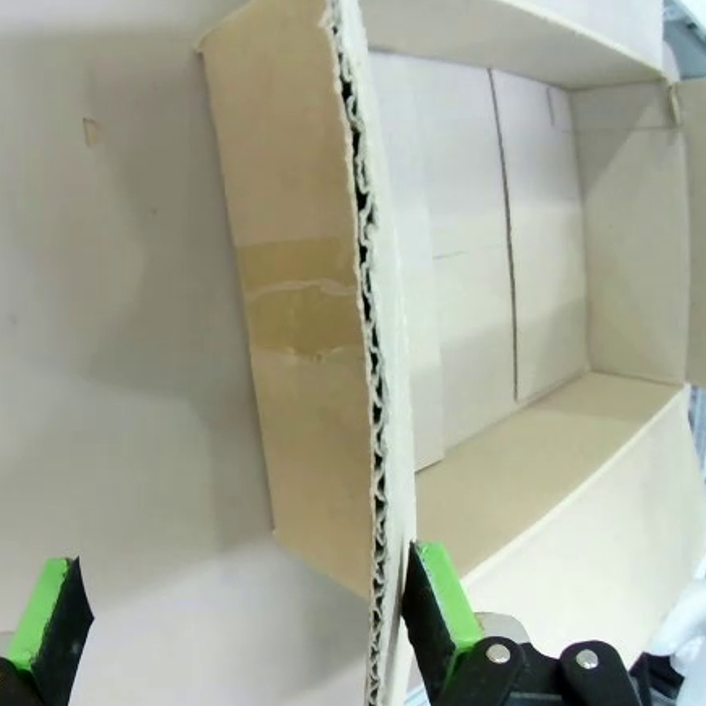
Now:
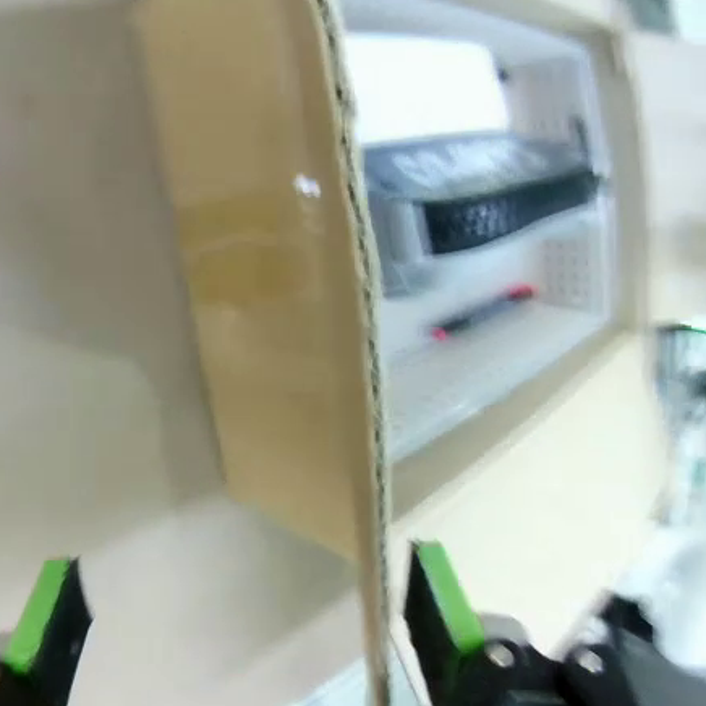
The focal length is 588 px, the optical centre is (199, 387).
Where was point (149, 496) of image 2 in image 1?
[195, 541]
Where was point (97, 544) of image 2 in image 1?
[139, 588]
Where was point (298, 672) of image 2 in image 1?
out of view
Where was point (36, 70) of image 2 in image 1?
[104, 97]
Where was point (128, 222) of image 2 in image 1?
[191, 261]
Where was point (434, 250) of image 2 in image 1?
moved
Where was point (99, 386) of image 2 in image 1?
[152, 428]
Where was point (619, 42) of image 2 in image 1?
[675, 94]
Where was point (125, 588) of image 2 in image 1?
[163, 632]
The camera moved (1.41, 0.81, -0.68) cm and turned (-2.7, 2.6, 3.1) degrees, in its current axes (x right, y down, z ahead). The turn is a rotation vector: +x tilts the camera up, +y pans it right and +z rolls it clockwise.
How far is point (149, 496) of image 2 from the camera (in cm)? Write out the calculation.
In image 1: (195, 541)
Lens distortion: small
Without the rotation = (195, 541) rotated by (2.7, -2.6, -3.1) degrees = (176, 513)
Shift in x = 176 - 149 = 27 px
Pixels from centre = 176 - 199 = -23 px
Depth = (focal length * move right - pixels from centre * move ahead) / shift = (588 * 1.41 - (-23) * (-0.68)) / 27 = (829.08 - 15.64) / 27 = 813.44 / 27 = 30.1 cm
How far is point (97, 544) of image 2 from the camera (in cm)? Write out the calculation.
In image 1: (139, 588)
Lens distortion: too large to triangulate
Depth: about 28.4 cm
